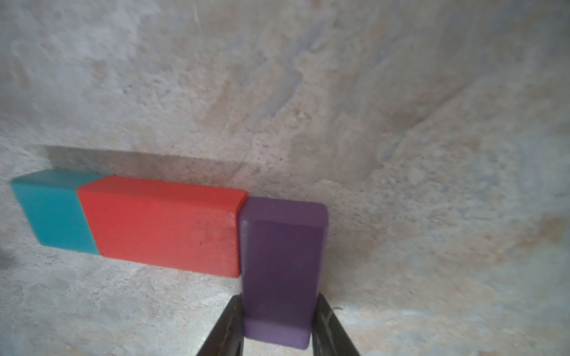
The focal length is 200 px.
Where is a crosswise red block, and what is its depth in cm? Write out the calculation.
Position in the image: (157, 223)
Edges: (154, 265), (163, 181)
Size in pixels = √((163 − 154)² + (265 − 181)²) = 84 px
Real size ≈ 3.2 cm
Depth = focal length × real size ÷ size in pixels = 200 × 3.2 ÷ 84 = 7.6 cm
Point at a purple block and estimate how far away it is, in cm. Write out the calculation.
Position in the image: (278, 291)
Edges: (265, 341), (286, 200)
Size in pixels = √((286 − 265)² + (341 − 200)²) = 143 px
Real size ≈ 6.0 cm
Depth = focal length × real size ÷ size in pixels = 200 × 6.0 ÷ 143 = 8.4 cm
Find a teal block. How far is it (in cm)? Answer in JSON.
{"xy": [46, 189], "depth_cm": 7.5}
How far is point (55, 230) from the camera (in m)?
0.083
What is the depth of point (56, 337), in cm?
15.7
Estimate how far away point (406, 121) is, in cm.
6.3
